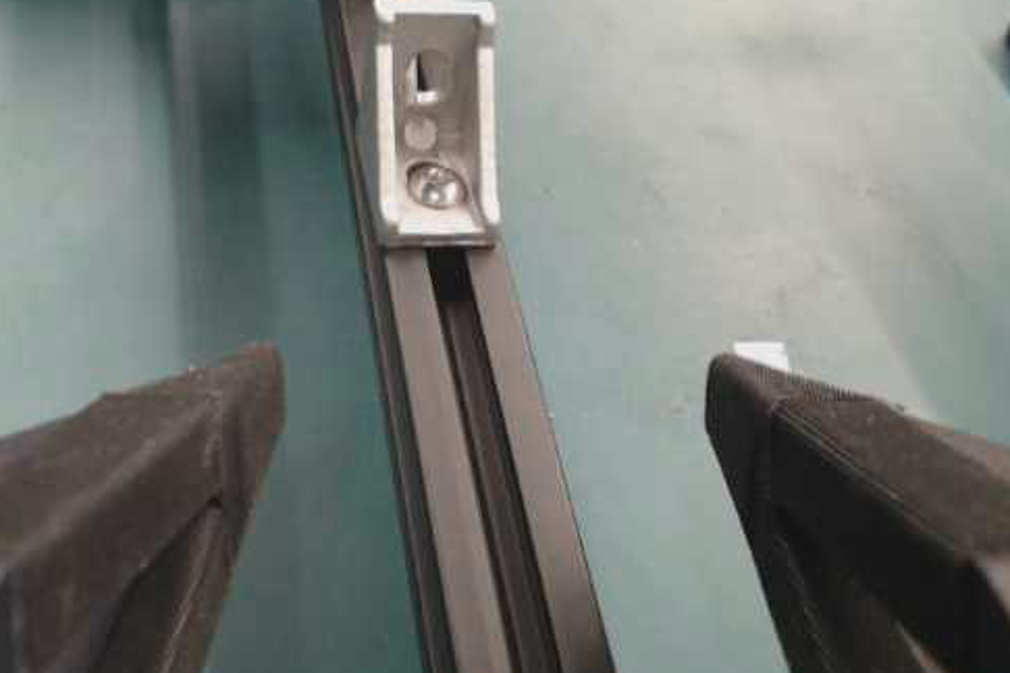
[INFO] the small silver metal fitting at (427, 115) distance from lens (centimeters): 21.3
[INFO] the small silver metal fitting at (427, 115) real width (centimeters): 2.1
[INFO] the small silver metal fitting at (427, 115) measured length (centimeters): 3.7
